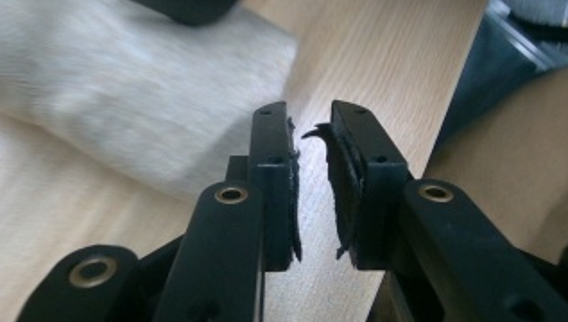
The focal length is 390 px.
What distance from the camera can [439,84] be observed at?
0.16 m

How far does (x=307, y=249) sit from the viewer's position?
126 millimetres

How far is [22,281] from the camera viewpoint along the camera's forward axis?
3.92 inches

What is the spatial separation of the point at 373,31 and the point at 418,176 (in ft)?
0.20

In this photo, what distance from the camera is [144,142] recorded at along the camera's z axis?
99 mm

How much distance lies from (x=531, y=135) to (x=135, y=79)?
0.598 ft

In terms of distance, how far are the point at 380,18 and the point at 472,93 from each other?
0.10 meters

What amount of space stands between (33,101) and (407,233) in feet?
0.29

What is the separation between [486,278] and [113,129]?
0.277ft

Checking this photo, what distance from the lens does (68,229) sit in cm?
10.5

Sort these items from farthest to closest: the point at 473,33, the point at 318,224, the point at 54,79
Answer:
the point at 473,33 > the point at 318,224 > the point at 54,79

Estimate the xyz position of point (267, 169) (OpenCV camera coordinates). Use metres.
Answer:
(-0.003, 0.001, 0.066)

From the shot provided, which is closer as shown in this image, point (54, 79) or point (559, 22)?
point (54, 79)

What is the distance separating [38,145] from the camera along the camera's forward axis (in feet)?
0.35

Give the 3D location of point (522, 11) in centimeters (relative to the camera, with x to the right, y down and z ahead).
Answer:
(66.0, -41.4, 105.1)

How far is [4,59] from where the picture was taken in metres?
0.08

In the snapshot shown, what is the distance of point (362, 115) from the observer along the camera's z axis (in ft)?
0.30

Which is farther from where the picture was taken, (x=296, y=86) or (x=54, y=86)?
(x=296, y=86)

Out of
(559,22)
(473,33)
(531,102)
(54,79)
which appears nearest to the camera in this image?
(54,79)

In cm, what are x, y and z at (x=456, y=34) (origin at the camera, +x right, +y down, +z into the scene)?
(7.5, -5.5, 16.6)

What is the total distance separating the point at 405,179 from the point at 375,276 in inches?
2.66

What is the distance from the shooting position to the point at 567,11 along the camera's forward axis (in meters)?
1.12

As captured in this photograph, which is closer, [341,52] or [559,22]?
[341,52]
